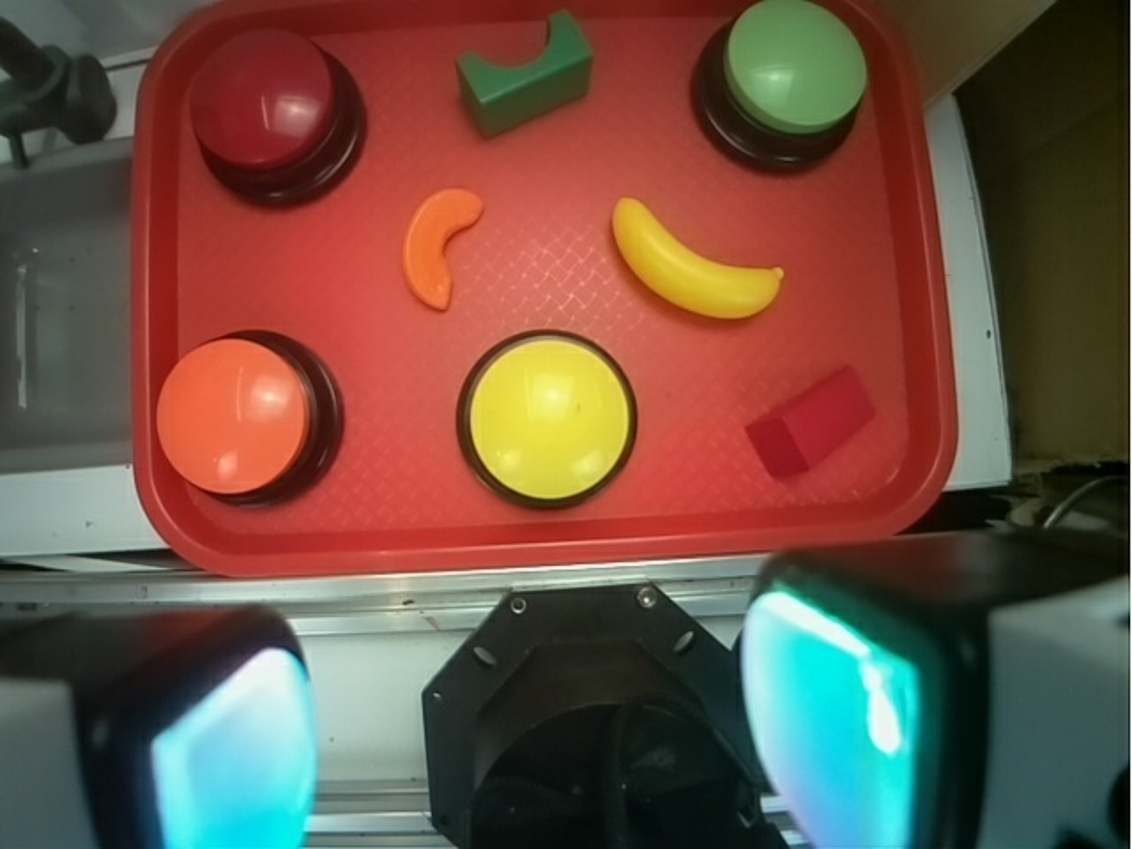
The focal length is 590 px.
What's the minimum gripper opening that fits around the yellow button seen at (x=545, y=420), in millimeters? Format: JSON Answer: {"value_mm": 83}
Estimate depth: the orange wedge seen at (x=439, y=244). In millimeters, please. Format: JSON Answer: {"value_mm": 300}
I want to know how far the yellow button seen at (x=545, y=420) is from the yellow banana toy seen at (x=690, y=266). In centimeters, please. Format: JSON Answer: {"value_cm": 10.6}
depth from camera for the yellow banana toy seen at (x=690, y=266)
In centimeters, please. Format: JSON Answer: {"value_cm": 28.7}
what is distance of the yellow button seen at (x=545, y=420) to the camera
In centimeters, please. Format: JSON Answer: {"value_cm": 27.5}
